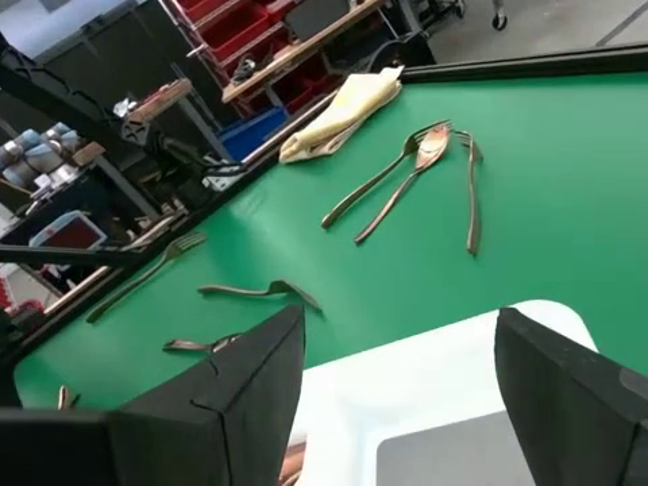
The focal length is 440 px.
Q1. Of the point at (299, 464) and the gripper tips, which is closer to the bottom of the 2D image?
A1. The point at (299, 464).

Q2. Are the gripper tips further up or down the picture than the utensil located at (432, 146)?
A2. Down.

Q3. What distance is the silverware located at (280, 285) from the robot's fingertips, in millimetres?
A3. About 303 millimetres.

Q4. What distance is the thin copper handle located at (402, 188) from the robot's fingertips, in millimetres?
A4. About 332 millimetres.

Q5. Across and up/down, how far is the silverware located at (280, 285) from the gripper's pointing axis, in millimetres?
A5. 83 millimetres to the left / 119 millimetres down.

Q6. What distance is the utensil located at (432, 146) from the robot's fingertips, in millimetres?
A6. About 365 millimetres.

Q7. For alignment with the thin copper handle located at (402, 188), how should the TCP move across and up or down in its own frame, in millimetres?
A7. 33 millimetres to the right / 43 millimetres down.

